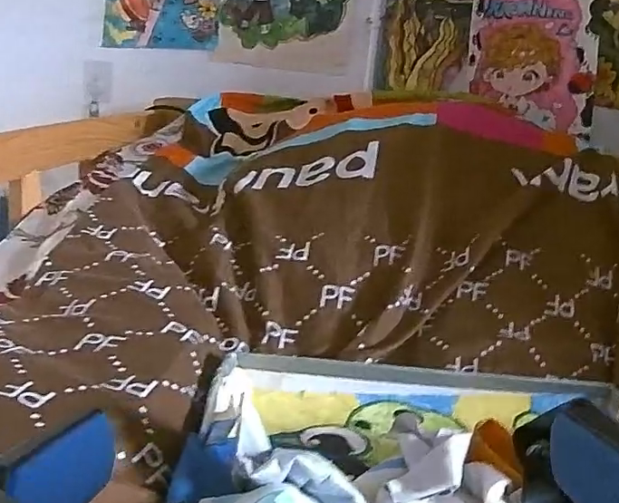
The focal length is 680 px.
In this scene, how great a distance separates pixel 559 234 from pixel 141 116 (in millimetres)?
731

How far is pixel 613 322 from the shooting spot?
27.00 inches

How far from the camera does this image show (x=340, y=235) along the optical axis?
754 mm

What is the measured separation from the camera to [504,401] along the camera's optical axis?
1.904ft

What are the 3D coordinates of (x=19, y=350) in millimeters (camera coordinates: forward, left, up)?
(469, 215, -73)

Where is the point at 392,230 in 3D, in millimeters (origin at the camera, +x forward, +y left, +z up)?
(757, -93, 23)

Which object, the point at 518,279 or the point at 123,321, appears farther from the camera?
the point at 518,279

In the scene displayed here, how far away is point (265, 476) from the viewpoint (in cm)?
36.5

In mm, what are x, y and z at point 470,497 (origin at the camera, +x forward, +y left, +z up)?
(407, -102, -157)

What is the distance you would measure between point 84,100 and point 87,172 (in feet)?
1.644

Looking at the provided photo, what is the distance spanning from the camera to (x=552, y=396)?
58.4cm

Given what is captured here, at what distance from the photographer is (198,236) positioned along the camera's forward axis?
0.770 metres

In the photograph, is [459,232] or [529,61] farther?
[529,61]

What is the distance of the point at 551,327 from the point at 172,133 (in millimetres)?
707

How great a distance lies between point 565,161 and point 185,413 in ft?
2.011

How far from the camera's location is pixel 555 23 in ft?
3.837

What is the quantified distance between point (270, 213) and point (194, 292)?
0.181 metres

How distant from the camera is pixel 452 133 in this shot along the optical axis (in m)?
0.875

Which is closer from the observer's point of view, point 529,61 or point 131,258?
point 131,258

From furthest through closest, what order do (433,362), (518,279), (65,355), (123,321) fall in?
(518,279) > (433,362) > (123,321) > (65,355)

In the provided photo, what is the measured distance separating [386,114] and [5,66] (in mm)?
929

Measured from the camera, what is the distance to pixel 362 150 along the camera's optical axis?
0.873 meters

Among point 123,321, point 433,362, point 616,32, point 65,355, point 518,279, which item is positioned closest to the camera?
point 65,355
